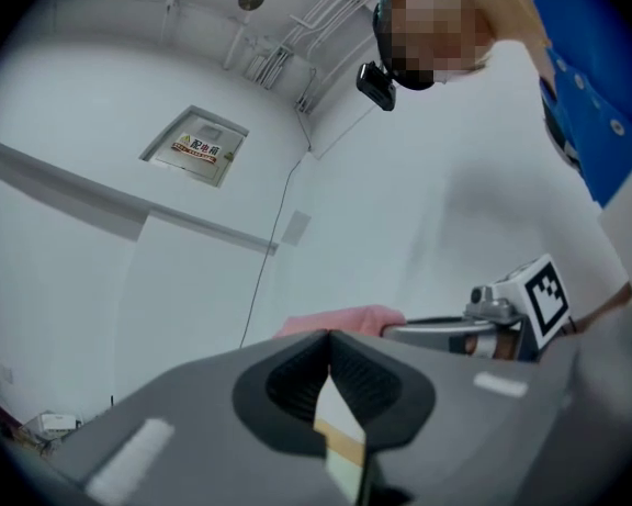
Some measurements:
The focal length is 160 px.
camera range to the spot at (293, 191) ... 94 cm
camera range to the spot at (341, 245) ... 62 cm
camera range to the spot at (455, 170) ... 33 cm
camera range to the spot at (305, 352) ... 8 cm
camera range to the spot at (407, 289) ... 38 cm
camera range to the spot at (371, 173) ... 59 cm
